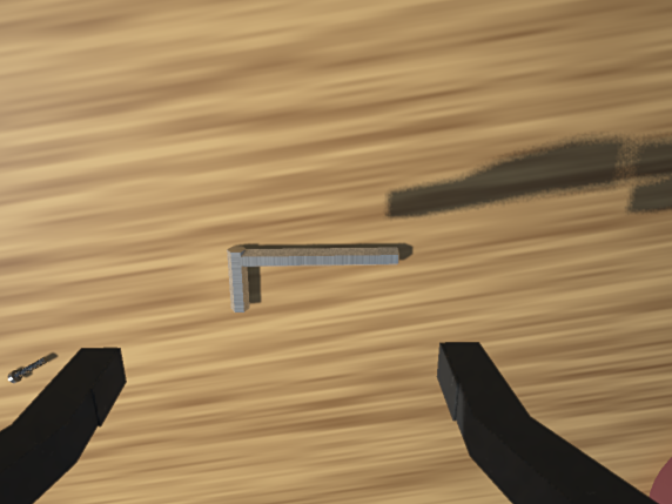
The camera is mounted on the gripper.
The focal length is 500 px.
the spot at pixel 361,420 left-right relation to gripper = right
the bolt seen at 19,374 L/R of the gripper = left
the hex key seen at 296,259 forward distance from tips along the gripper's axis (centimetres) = 7.9
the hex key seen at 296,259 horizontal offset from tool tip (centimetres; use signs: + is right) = +0.1
